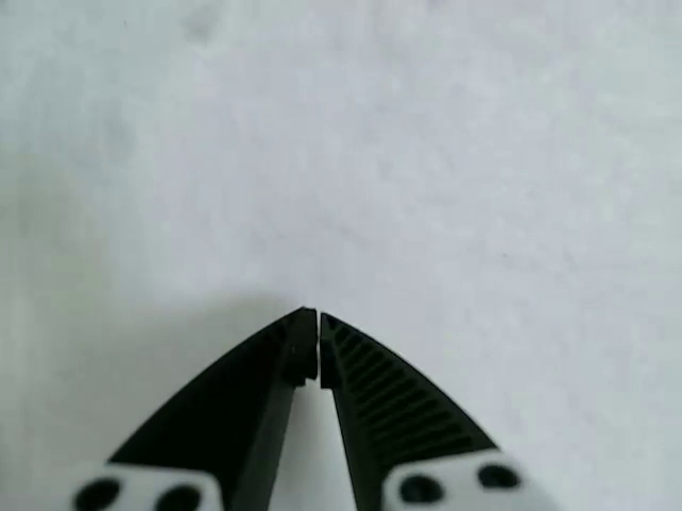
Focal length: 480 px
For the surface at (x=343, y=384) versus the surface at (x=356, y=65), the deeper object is the surface at (x=356, y=65).
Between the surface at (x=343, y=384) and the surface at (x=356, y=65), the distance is 3.9 in.
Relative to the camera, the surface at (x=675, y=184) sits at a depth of 5.4 in.
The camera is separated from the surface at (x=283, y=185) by 5.8 in.
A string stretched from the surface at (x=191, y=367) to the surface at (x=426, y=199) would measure 3.4 in.
